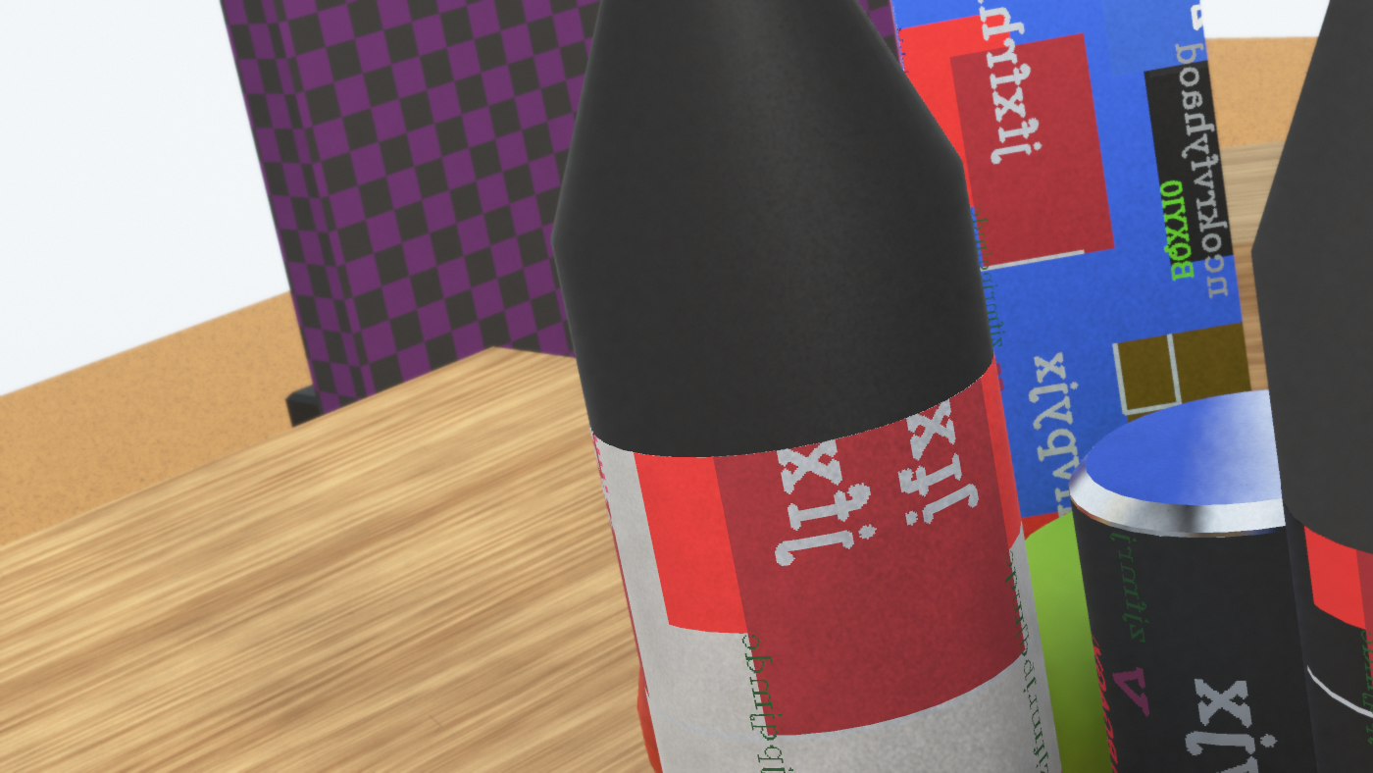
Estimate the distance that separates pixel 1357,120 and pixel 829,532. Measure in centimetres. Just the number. 13.6
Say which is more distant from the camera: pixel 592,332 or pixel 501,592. pixel 501,592
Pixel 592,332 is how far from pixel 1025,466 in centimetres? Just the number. 21.3
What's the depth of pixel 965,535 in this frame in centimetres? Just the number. 44.2
